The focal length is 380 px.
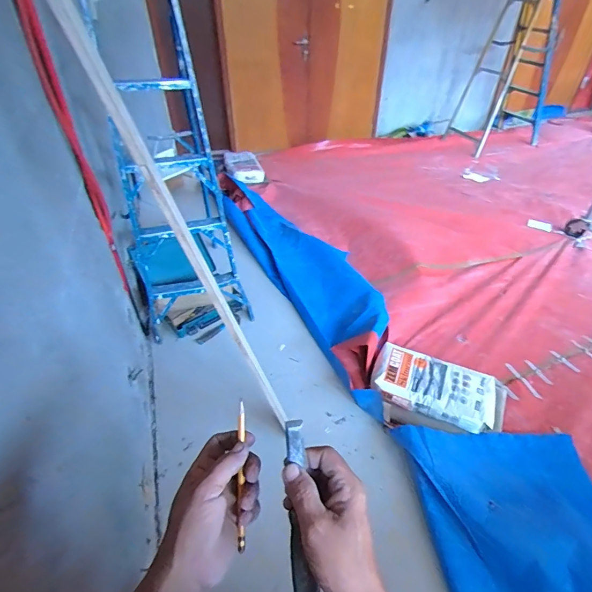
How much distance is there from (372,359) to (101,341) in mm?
1127

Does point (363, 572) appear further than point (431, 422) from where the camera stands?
No

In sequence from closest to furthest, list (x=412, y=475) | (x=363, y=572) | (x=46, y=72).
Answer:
(x=363, y=572) < (x=46, y=72) < (x=412, y=475)

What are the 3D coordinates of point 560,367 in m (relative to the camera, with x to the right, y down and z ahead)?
(1.326, 0.359, 1.810)

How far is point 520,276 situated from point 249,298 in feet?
5.741

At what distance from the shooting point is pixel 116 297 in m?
1.444

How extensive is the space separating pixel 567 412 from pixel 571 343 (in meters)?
0.483

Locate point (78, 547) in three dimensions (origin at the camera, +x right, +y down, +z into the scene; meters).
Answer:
(-0.386, 0.449, 0.708)

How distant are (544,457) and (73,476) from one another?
1591 millimetres

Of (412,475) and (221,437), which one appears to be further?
(412,475)

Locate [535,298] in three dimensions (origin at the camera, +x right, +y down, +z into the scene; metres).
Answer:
(1.483, 0.015, 2.226)

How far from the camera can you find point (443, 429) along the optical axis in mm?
1539

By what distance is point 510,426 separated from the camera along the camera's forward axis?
159.4 cm

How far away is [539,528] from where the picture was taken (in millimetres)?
1218

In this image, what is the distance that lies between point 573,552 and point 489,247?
6.149 feet

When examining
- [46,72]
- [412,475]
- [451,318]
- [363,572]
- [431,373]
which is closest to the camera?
[363,572]

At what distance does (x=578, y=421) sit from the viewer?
1592mm

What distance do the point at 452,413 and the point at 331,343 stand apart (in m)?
0.629

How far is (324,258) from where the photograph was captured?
2.369m

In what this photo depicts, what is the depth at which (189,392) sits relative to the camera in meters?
1.759

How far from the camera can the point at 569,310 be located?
2117mm

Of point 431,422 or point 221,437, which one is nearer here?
point 221,437

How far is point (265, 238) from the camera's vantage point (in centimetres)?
261.4
